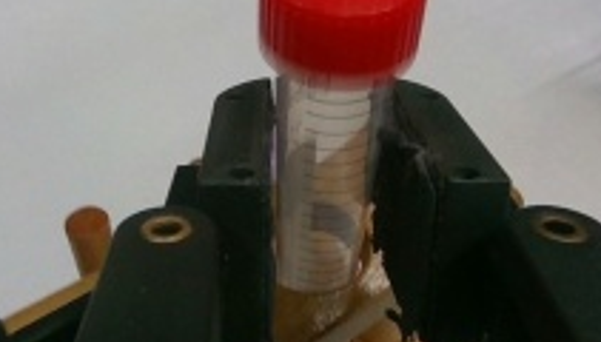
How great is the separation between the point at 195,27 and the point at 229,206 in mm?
262

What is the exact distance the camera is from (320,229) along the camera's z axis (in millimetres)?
88

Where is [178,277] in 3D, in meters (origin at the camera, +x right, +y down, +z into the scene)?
(-0.012, 0.011, 0.062)

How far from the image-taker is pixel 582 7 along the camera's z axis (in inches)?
13.72

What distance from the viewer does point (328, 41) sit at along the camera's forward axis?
0.064m

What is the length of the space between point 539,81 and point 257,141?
255mm

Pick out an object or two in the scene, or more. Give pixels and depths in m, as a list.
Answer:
- red cap (343, 7): 0.061 m

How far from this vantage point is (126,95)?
0.278 metres

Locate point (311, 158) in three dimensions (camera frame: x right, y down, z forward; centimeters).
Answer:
(0.1, -0.2, 8.0)

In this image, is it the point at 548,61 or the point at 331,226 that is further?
the point at 548,61

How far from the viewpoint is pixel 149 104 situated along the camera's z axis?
27.4 cm

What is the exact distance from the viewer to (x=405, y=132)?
86 millimetres

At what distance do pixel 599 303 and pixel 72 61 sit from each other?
27.9 centimetres

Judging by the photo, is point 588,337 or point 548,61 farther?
point 548,61

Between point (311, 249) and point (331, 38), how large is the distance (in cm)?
3.7

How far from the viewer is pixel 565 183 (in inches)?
10.06

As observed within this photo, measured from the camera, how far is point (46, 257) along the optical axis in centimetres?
21.7

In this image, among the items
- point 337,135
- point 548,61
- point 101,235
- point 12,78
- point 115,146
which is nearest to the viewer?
point 337,135
